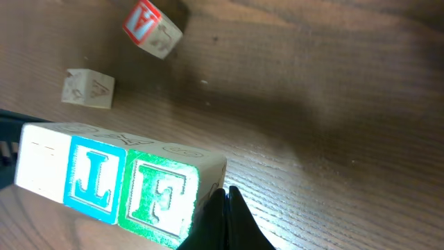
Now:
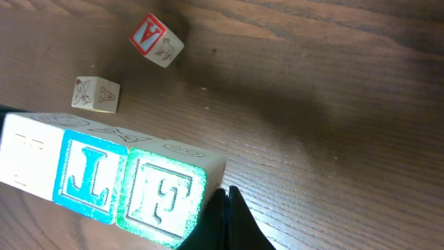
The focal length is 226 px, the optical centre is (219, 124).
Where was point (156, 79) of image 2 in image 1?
[152, 72]
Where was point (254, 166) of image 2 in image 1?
[260, 168]
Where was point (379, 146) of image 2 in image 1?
[404, 148]
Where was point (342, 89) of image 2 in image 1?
[361, 82]
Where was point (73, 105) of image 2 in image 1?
[63, 100]
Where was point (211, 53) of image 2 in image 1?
[213, 42]
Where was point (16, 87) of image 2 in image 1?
[9, 80]
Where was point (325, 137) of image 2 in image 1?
[340, 137]
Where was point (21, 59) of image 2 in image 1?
[12, 51]
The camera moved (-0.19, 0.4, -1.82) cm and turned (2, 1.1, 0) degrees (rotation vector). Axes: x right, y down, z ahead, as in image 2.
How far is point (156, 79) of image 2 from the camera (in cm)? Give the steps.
Match in image 1: (152, 72)
Lens distortion: small
With the camera's turn undone = (152, 72) rotated by (-2, -1.1, 0) degrees = (148, 80)
Shift in x = 148 − 156 = -8 px, too small to triangulate
Estimated depth ≈ 21.8 cm
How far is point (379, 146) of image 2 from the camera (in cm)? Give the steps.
Match in image 1: (404, 148)
Lens distortion: small
With the camera's turn undone = (404, 148) rotated by (-2, -1.1, 0) degrees = (398, 156)
Shift in x = 398 − 379 = 19 px
Pixels from centre = 398 − 219 = 179 px
Depth = (focal length × move right − pixels from centre × move ahead) ÷ shift = (226 × (-0.19) − 179 × (-1.82)) ÷ 19 = (-42.94 − (-325.78)) ÷ 19 = 282.84 ÷ 19 = 14.9 cm
